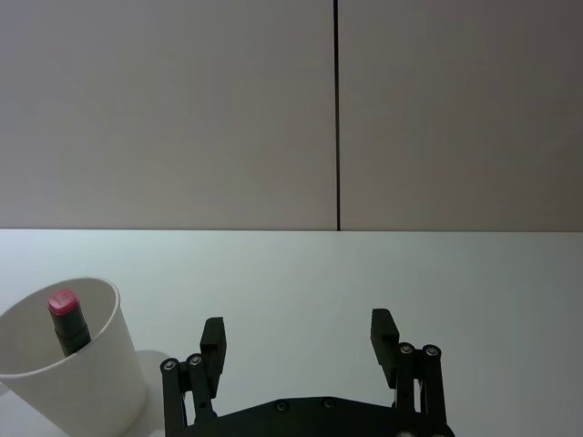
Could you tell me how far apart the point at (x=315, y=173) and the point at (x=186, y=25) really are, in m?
Around 0.224 metres.
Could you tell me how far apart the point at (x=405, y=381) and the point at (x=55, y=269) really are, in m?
Around 0.511 metres.
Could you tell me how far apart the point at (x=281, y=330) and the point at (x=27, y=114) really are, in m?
Around 0.431 metres.
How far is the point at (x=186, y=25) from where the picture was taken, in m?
Around 0.380 metres.
